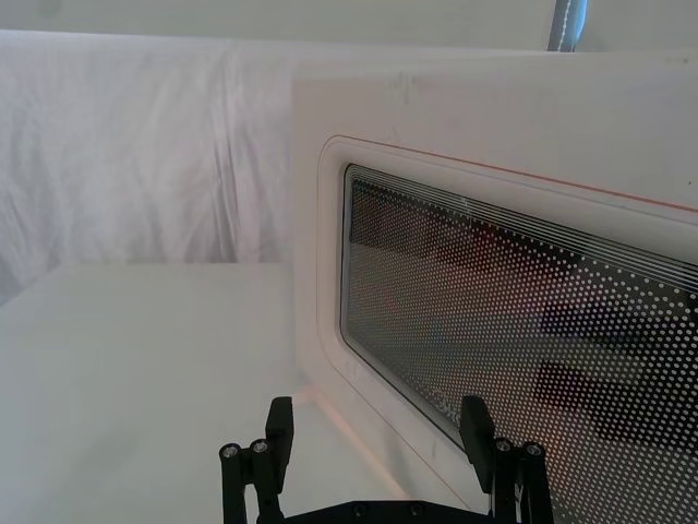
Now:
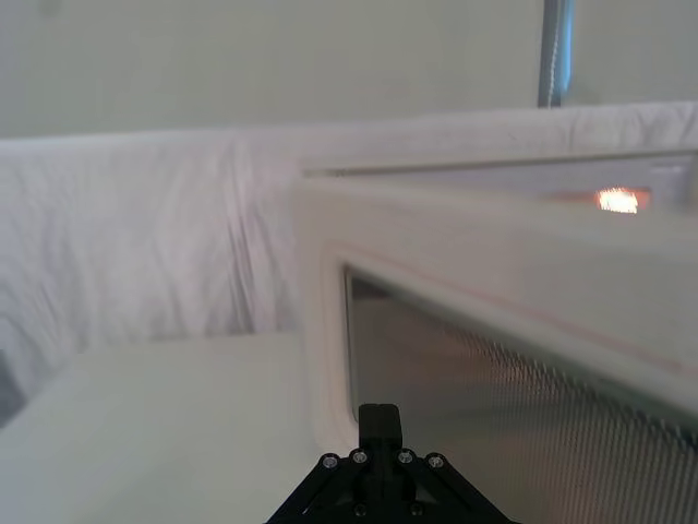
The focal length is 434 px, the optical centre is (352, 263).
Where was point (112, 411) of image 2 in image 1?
[84, 323]
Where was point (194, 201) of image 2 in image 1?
[179, 117]
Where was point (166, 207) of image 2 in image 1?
[148, 122]
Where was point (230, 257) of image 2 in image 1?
[215, 181]
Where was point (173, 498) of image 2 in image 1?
[146, 406]
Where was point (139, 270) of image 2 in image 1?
[116, 188]
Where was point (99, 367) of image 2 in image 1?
[71, 283]
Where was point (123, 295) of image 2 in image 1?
[99, 214]
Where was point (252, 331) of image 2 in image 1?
[235, 261]
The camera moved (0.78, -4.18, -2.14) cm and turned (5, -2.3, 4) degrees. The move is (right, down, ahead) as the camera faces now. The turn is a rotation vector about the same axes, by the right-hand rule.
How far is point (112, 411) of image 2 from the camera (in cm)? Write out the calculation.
Match in image 1: (84, 323)
Lens distortion: small
Corrected for the turn = (84, 323) rotated by (-5, 2.3, -4) degrees = (109, 378)
Shift in y = 378 - 411 = -33 px
Pixels from centre = 378 - 263 = 115 px
Depth = (focal length * move down - pixels from centre * move ahead) / shift = (434 * (-4.18) - 115 * (-2.14)) / (-33) = (-1814.12 - (-246.1)) / (-33) = -1568.02 / (-33) = 47.5 cm
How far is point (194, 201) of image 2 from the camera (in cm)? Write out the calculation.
Match in image 1: (179, 117)
Lens distortion: small
Corrected for the turn = (179, 117) rotated by (-5, 2.3, -4) degrees = (195, 171)
Shift in y = 171 - 201 = -30 px
Pixels from centre = 171 - 263 = -92 px
Depth = (focal length * move down - pixels from centre * move ahead) / shift = (434 * (-4.18) - (-92) * (-2.14)) / (-30) = (-1814.12 - 196.88) / (-30) = -2011 / (-30) = 67.0 cm
